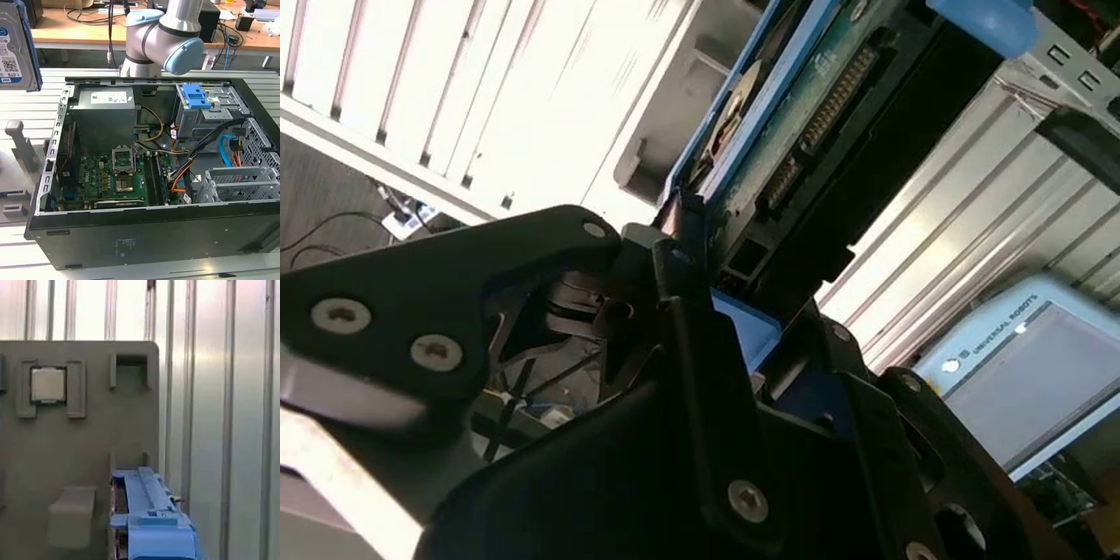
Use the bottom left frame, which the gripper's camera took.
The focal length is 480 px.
- the small square chip at (49, 384) - width: 3.3 cm
- the grey fixture tray at (54, 455) depth value: 45.8 cm
